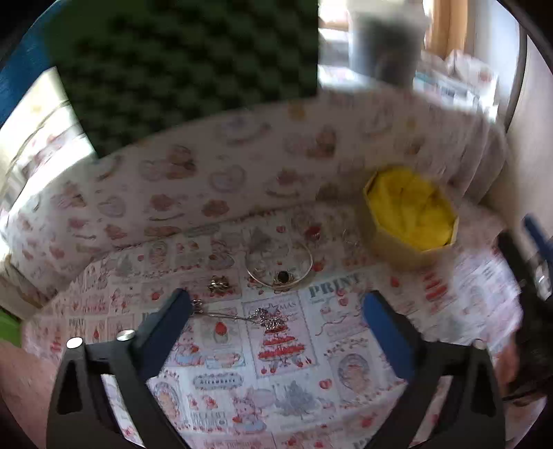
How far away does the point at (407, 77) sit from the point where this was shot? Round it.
15 centimetres
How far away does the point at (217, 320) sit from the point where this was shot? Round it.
18 centimetres
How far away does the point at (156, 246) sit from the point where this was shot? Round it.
23 centimetres
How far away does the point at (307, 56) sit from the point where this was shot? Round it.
10 centimetres
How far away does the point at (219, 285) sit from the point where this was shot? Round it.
20 centimetres
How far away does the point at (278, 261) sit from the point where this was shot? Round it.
21 centimetres
